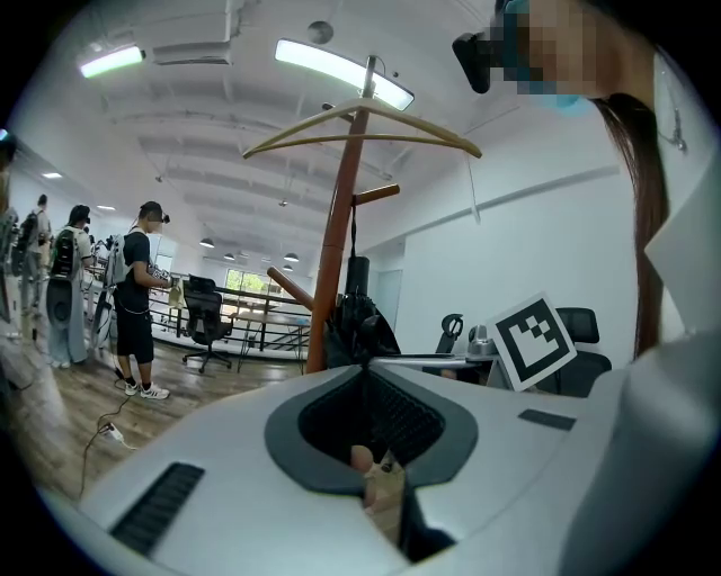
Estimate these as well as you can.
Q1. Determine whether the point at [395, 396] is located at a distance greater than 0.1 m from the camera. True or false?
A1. False

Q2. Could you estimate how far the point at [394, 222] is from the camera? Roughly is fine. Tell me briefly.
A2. About 2.5 m from the camera.

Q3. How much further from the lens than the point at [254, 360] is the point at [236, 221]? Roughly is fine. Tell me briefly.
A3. 1.8 m.

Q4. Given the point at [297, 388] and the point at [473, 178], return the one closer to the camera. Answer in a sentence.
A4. The point at [297, 388] sits closer.

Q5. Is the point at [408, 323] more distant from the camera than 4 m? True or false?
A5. False

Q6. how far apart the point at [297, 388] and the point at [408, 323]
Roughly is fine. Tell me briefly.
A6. Close to 2.0 m.

